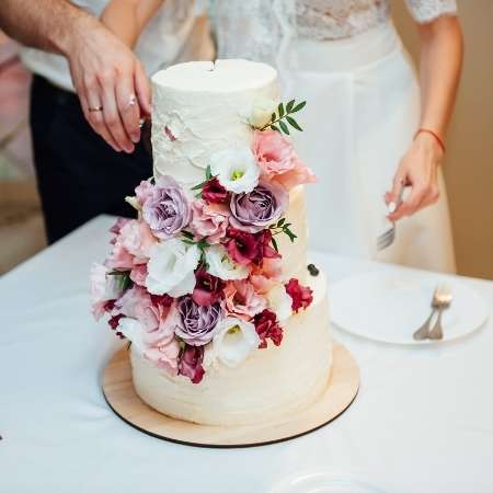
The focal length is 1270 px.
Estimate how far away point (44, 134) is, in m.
2.459
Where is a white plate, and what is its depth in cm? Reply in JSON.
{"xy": [402, 306], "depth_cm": 187.4}
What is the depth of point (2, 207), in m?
3.049
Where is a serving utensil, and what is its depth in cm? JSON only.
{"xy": [391, 230], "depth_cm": 226.2}
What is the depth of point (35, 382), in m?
1.715
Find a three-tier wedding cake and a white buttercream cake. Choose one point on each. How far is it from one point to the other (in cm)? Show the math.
Three-tier wedding cake: pixel (220, 254), depth ~ 151.9 cm
White buttercream cake: pixel (186, 156), depth ~ 155.2 cm
Offset in the image plane ~ 12.8 cm
Depth offset = 155.2 - 151.9 = 3.3 cm
Straight-line distance = sqrt(offset in the image plane**2 + depth offset**2) = sqrt(12.8**2 + 3.3**2) = 13.2 cm
